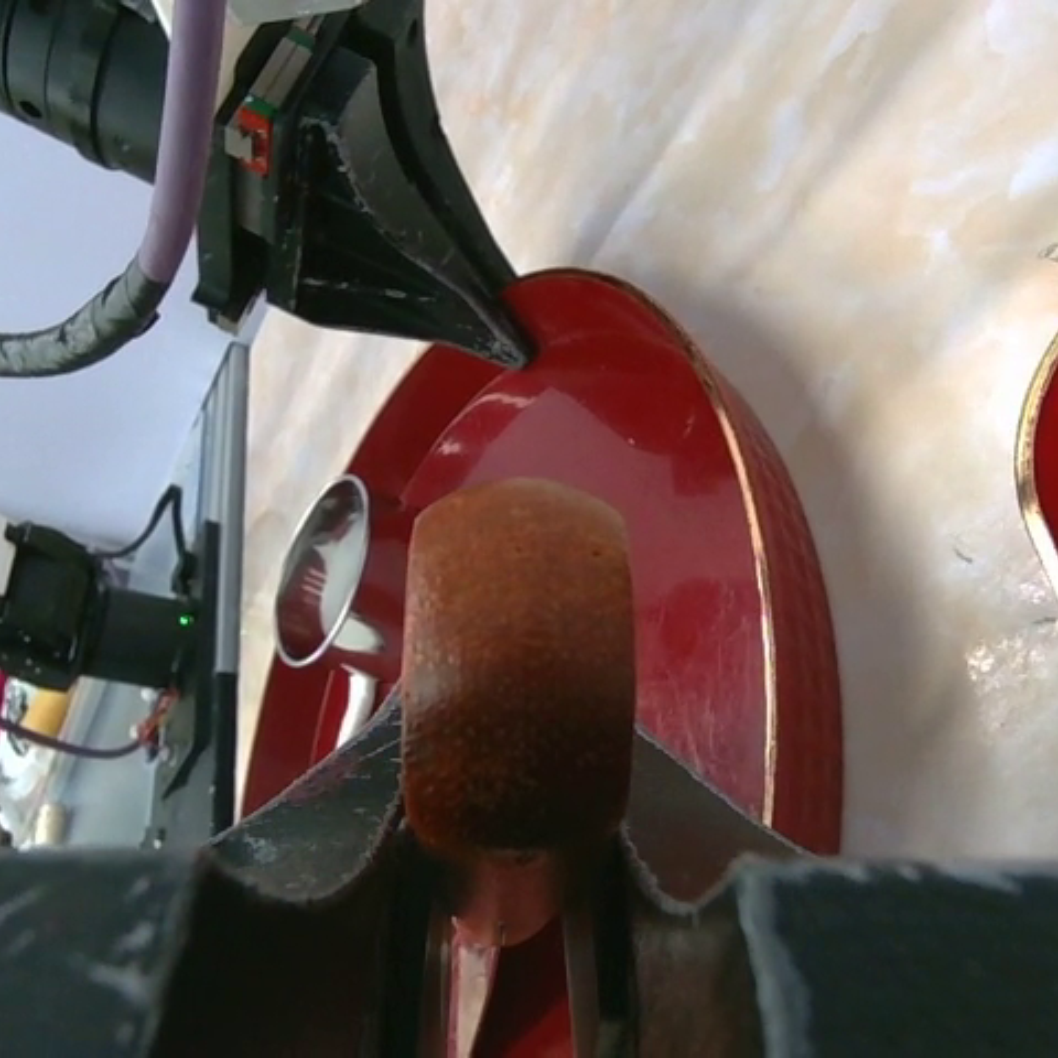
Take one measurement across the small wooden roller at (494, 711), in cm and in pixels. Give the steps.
Actual span ≈ 1.7 cm
Edge pixels: (404, 711), (633, 711)
Span in the image = 633 − 404 = 229 px
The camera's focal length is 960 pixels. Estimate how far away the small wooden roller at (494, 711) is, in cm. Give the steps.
Depth = focal length × actual span ÷ span in the image = 960 × 1.7 ÷ 229 = 7.1 cm
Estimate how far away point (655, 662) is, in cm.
22.3
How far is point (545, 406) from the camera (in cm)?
30.7
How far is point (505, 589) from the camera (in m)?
0.071
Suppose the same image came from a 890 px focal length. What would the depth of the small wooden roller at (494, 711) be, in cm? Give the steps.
Depth = focal length × actual span ÷ span in the image = 890 × 1.7 ÷ 229 = 6.6 cm
